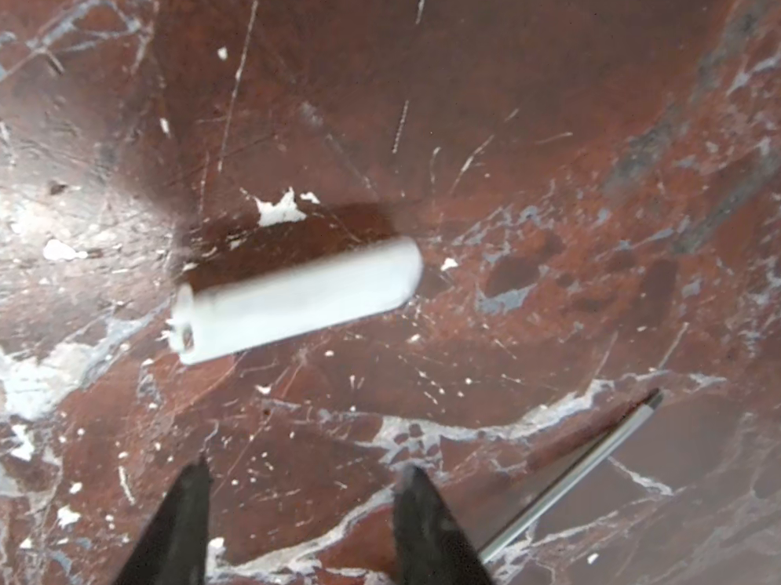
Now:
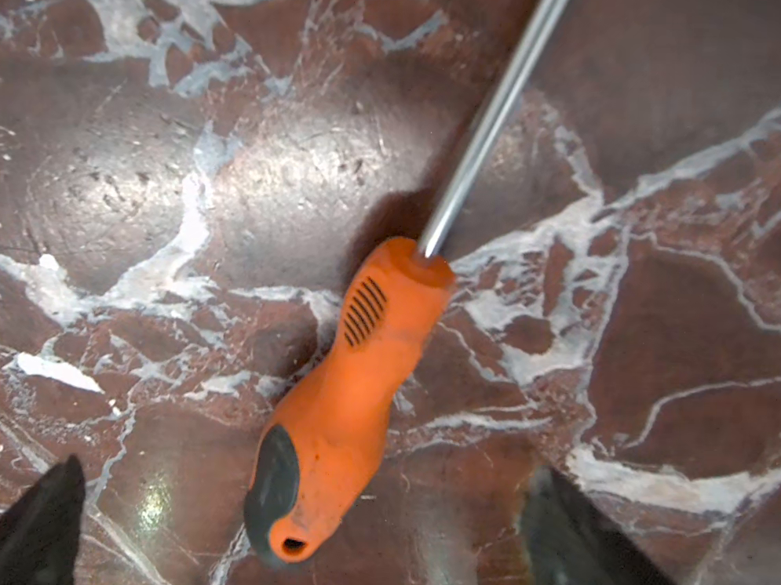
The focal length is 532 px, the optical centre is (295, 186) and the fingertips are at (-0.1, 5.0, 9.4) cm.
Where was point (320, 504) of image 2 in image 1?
out of view
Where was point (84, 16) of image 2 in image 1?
[374, 424]
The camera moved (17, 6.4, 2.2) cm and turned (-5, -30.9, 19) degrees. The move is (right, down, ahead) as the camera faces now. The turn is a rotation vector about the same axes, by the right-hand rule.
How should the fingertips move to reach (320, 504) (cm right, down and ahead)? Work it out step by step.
Match in image 1: out of view, so can't triangulate
Estimated depth ≈ 13.6 cm
Right of the camera ≈ 0.6 cm
Down from the camera ≈ 7.6 cm
Offset = (right, down, depth) - fingertips = (0.6, 7.6, 13.6) - (-0.1, 5.0, 9.4) = (0.7, 2.6, 4.2) cm
Is that point where the fingertips would close? no
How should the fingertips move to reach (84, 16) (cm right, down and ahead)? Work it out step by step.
Match in image 1: (374, 424)
Lens distortion: small
With the camera's turn undone = (374, 424) rotated by (5, 30.9, -19) degrees = (814, 331)
Shift in x = 814 - 84 = 730 px
Pixels from centre = 814 - 295 = 519 px
Depth = (focal length * move right - pixels from centre * move ahead) / shift = (532 * 17 - 519 * 2.2) / 730 = (9044 - 1141.8) / 730 = 7902.2 / 730 = 10.8 cm
Right of the camera ≈ -4.3 cm
Down from the camera ≈ -3.3 cm
Offset = (right, down, depth) - fingertips = (-4.3, -3.3, 10.8) - (-0.1, 5.0, 9.4) = (-4.2, -8.3, 1.4) cm
Is that point where the fingertips would close? no
